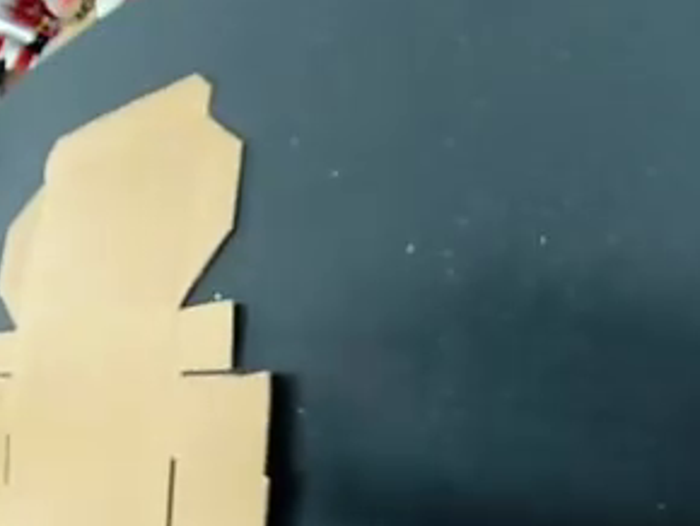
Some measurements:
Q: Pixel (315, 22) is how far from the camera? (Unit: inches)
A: approximately 12.1 inches
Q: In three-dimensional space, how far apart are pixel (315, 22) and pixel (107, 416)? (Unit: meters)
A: approximately 0.291 meters
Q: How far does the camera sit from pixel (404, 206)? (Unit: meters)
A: approximately 0.232 meters
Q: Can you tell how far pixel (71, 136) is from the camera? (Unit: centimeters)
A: approximately 43.4 centimeters
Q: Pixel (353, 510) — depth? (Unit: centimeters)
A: approximately 19.5 centimeters
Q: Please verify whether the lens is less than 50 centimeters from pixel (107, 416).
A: yep
